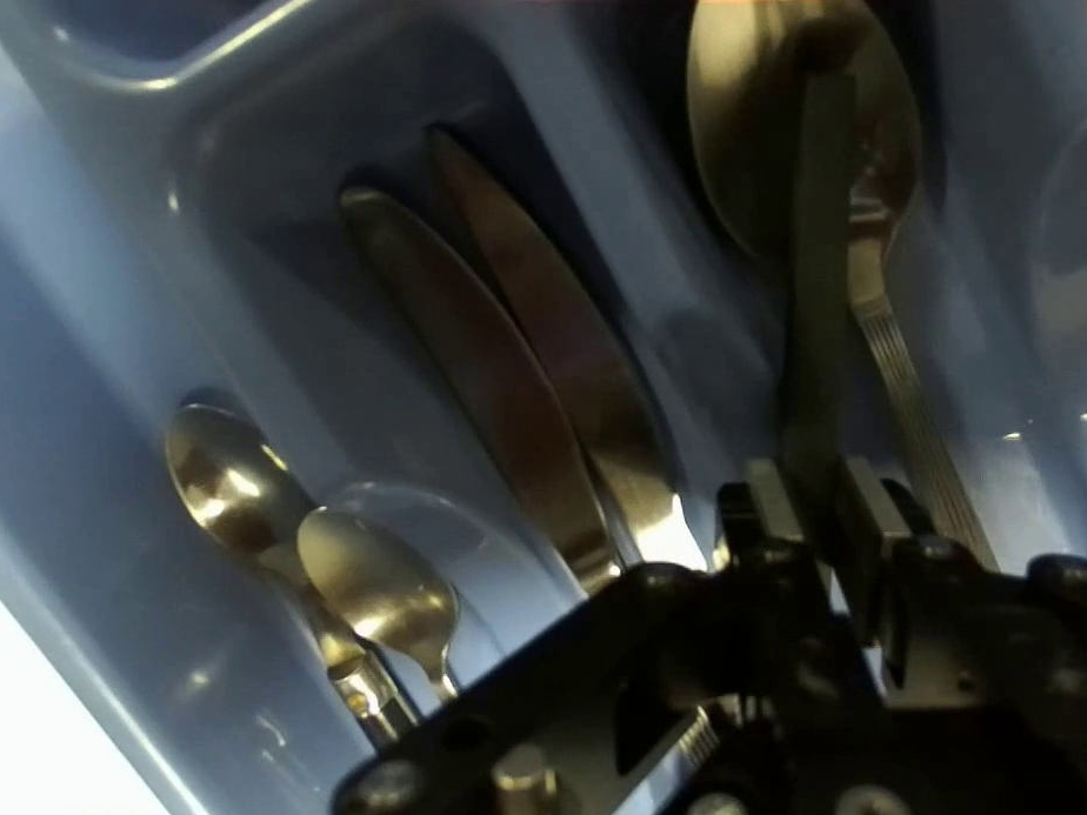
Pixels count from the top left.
Q1. What is the longest measurement of the silver spoon at (375, 578)?
A1. 4.5 centimetres

Q2. The silver spoon at (375, 578) — depth?
A2. 18.6 centimetres

